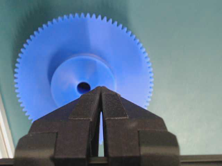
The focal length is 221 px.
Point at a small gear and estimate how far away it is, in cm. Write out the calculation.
Pixel: (83, 74)
Endpoints: (15, 71), (147, 56)
Size in the image = sqrt((147 - 15)^2 + (71 - 56)^2) = 133 px
True size: about 11.6 cm
Depth = focal length * true size / size in the image = 221 * 11.6 / 133 = 19.3 cm
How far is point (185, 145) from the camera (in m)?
0.24
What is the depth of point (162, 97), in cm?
22.3
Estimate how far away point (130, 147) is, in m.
0.09
